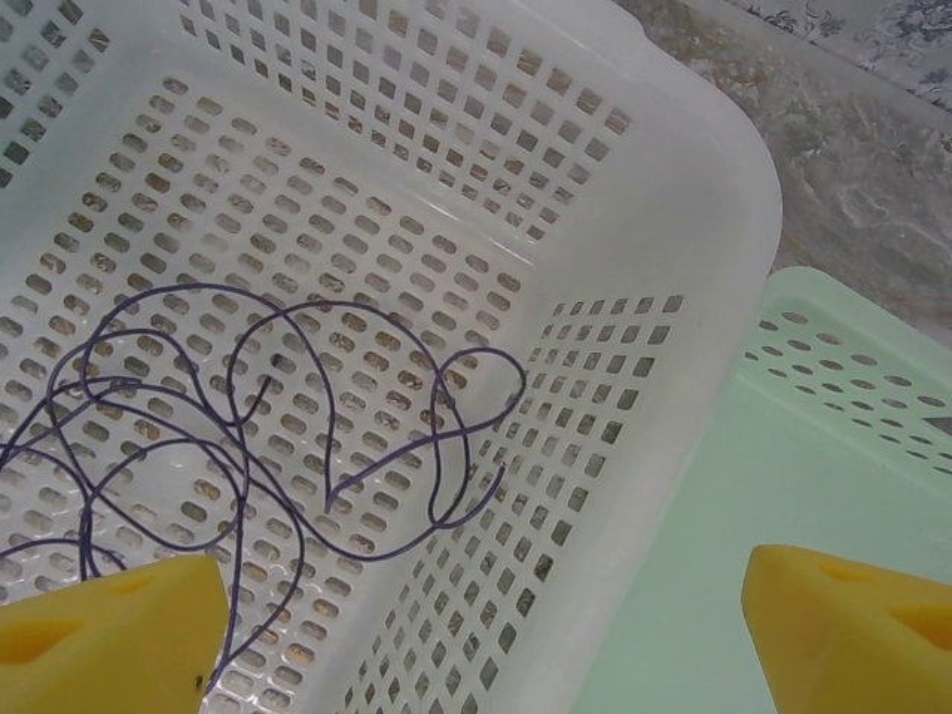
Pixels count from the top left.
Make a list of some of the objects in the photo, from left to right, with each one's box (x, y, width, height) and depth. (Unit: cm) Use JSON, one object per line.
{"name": "white plastic basket", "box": [0, 0, 779, 713], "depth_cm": 21.2}
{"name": "purple wire", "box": [0, 283, 527, 407], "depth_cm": 22.0}
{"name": "light green plastic basket", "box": [574, 268, 378, 446], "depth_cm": 26.5}

